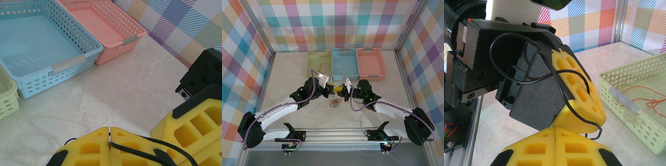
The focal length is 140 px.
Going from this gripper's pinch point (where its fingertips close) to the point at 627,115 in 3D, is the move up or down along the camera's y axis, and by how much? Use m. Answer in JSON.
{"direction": "down", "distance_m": 0.038}

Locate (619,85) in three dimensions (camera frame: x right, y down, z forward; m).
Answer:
(0.204, 0.008, 0.417)

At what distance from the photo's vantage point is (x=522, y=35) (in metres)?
0.081

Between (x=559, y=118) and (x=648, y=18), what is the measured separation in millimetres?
714

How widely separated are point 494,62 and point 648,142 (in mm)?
321

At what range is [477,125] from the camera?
38.5 cm

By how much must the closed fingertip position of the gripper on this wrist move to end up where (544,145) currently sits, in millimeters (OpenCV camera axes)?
(-6, -3, -23)

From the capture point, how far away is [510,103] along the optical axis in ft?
0.365

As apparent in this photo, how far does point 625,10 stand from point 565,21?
1.054 ft

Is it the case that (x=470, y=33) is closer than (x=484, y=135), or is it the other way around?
(x=470, y=33)

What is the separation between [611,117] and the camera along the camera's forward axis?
34.7 cm

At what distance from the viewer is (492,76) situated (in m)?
0.093

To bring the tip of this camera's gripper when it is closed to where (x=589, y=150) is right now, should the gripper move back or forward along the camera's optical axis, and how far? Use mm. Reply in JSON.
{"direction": "back", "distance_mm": 30}

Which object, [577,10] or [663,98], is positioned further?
[577,10]

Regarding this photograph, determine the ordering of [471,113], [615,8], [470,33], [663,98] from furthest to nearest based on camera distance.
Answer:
[615,8] → [471,113] → [663,98] → [470,33]

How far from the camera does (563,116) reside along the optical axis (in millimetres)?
84

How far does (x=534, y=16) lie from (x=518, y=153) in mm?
102

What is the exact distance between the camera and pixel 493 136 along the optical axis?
34.6 cm

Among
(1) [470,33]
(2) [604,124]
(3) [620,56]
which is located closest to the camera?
(1) [470,33]

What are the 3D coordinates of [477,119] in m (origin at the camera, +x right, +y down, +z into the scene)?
(-0.226, 0.107, 0.400)

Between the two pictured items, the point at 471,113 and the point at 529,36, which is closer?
the point at 529,36

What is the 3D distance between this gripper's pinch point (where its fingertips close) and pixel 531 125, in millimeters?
19

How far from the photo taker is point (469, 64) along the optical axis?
75 millimetres

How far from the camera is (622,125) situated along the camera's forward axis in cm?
32.5

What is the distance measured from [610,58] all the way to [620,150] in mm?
415

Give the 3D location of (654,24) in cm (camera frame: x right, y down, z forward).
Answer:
(42.4, -25.0, 56.6)

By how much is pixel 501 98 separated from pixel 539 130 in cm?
4.3
